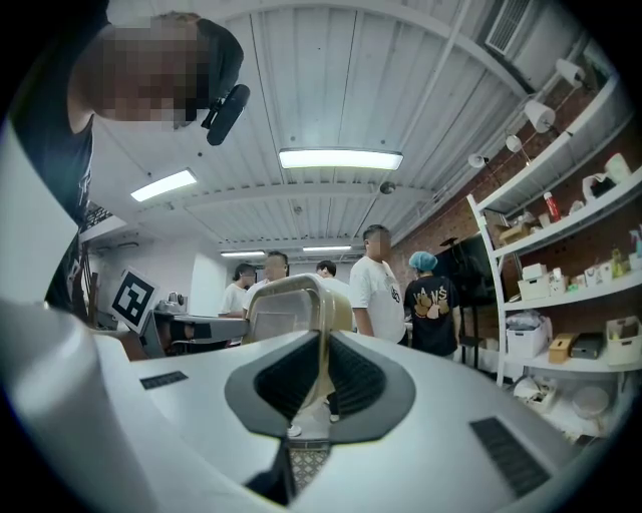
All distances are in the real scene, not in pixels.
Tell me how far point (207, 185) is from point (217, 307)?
309.3 cm

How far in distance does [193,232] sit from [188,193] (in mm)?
1551

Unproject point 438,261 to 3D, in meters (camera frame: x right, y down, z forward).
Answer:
(1.472, 0.050, 1.666)

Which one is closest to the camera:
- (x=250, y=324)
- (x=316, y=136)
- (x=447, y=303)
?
(x=250, y=324)

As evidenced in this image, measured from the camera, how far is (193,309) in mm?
2617

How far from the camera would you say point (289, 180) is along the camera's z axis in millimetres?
1955

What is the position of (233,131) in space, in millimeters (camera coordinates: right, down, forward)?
(-931, -1292, 1148)

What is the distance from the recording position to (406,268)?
3001 mm

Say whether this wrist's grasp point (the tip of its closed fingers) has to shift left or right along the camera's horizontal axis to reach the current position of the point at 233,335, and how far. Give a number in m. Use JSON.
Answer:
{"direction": "left", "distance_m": 0.113}

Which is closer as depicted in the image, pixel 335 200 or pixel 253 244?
pixel 335 200

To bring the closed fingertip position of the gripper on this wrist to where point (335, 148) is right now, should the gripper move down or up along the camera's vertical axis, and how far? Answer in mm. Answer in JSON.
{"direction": "up", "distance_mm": 1023}

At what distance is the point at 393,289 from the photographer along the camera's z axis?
3.432 ft

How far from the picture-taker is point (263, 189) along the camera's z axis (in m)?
1.94

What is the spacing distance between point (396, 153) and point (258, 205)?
2197 mm

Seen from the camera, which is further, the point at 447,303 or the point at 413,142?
the point at 413,142

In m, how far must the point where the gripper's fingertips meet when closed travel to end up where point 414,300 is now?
1.25

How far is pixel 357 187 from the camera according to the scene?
6.630 feet

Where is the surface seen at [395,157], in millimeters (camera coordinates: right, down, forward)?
(689, -956, 1218)

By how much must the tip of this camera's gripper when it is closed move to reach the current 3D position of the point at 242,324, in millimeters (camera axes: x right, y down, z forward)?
(-105, 39, 76)

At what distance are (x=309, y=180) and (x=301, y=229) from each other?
1503 millimetres

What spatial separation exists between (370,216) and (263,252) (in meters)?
2.55

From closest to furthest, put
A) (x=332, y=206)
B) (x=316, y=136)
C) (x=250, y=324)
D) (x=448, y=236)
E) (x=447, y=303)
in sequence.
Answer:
1. (x=250, y=324)
2. (x=447, y=303)
3. (x=316, y=136)
4. (x=448, y=236)
5. (x=332, y=206)

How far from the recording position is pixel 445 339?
2.808 feet

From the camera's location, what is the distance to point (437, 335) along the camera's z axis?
89.3 centimetres

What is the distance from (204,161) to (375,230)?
2136mm

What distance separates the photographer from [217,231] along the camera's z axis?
122.44 inches

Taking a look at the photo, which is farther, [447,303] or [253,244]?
[253,244]
